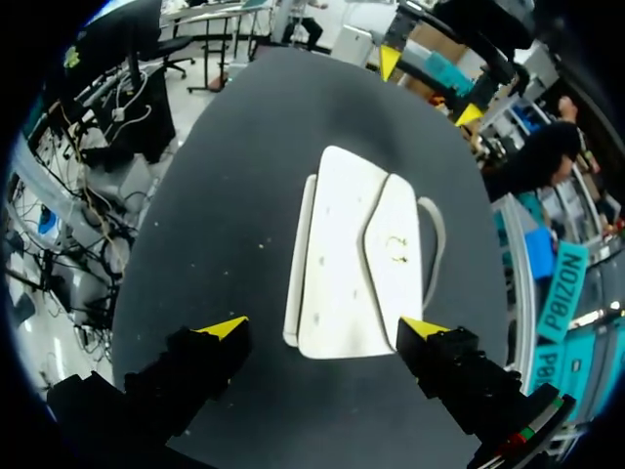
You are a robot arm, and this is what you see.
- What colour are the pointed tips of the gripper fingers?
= The pointed tips are yellow.
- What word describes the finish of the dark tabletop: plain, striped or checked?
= Plain
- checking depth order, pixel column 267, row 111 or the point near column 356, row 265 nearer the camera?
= point near column 356, row 265
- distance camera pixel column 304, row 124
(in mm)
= 288
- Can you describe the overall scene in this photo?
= A flat, pale item with a pointed flap and a strap lies on a dark table, with black gripper parts with yellow tips around it. The surroundings look like a busy lab or workshop, with desks, cables and equipment on the left and shelves with teal items on the right. Parts of people can be seen in the background.
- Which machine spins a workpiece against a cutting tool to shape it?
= A lathe
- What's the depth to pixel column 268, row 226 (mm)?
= 215
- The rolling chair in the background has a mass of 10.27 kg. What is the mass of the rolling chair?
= The rolling chair has a mass of 10.27 kg.
